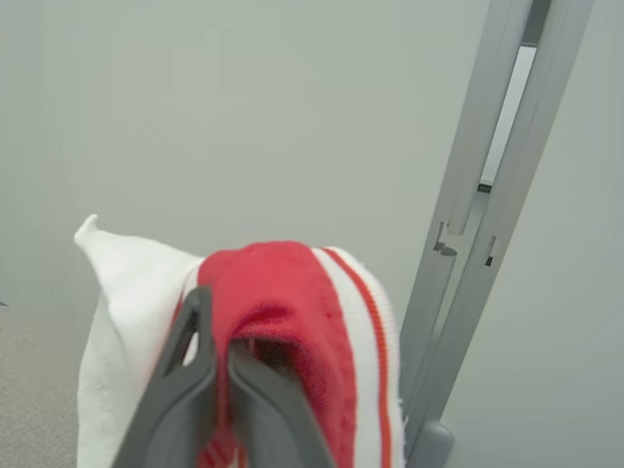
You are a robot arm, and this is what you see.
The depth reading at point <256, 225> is 68.0 cm.
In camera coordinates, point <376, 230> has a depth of 62.3 cm.
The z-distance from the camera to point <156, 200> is 73.1 cm.
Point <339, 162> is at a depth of 61.7 cm.
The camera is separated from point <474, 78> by 54.8 cm.
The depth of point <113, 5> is 66.9 cm.
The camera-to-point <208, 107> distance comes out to 65.9 cm.
